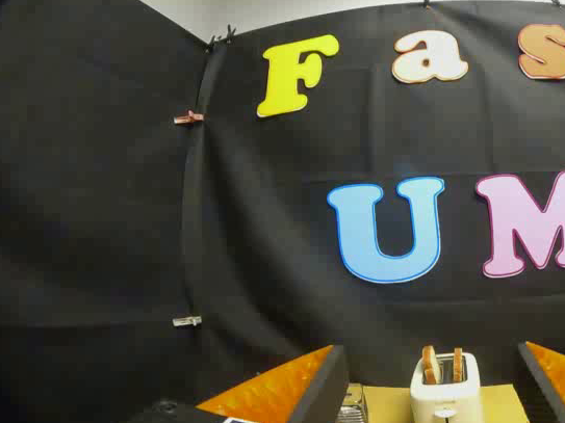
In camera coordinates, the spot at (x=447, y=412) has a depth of 424 millimetres.
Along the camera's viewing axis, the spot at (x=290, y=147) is 1004 millimetres out.
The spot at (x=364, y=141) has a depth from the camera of 913 millimetres.
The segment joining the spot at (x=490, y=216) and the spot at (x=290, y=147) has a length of 611 millimetres.
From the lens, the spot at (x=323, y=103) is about 987 millimetres away.
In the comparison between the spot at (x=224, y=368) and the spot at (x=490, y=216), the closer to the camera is the spot at (x=490, y=216).
